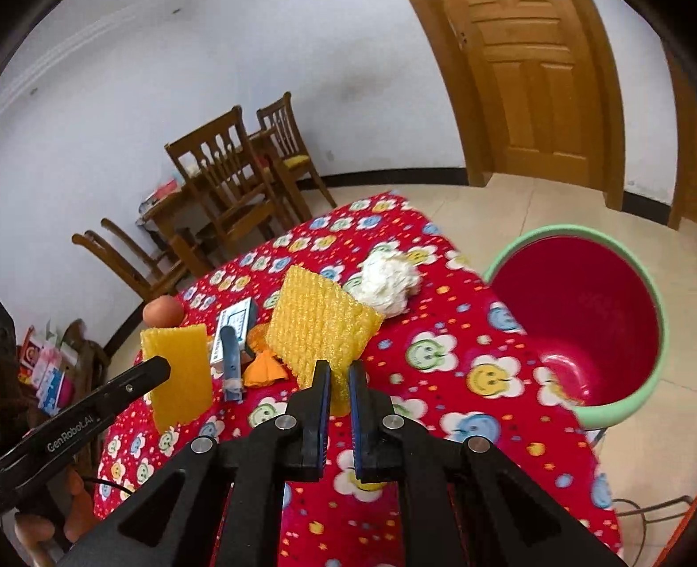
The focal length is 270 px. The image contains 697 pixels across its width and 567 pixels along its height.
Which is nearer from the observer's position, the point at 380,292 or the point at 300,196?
the point at 380,292

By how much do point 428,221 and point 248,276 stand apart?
283 mm

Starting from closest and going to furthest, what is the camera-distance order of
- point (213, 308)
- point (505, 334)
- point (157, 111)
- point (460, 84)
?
point (505, 334)
point (213, 308)
point (460, 84)
point (157, 111)

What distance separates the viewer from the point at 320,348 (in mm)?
131

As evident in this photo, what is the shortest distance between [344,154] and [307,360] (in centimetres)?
213.9

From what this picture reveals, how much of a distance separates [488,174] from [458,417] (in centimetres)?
175.3

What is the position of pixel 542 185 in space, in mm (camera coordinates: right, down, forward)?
(1153, -599, 1258)

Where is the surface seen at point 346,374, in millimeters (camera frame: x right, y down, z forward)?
(-1, 41, 121)

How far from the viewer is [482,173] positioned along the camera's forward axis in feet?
4.685

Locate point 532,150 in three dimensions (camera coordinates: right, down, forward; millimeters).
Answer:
(1107, -820, 1236)

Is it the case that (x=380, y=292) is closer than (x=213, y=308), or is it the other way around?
(x=380, y=292)

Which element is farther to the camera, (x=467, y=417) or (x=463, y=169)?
(x=463, y=169)

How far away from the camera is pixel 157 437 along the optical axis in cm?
22.7

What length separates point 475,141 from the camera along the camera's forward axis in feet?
4.288

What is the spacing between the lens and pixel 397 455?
0.212 ft

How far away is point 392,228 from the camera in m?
0.361

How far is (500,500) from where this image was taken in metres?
0.041

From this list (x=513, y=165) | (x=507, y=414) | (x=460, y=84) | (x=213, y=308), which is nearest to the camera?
(x=507, y=414)

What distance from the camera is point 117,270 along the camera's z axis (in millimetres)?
995

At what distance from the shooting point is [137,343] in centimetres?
179.0

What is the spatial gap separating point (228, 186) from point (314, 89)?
1142 mm

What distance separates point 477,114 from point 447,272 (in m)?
1.565

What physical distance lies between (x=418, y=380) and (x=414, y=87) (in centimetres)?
165.9
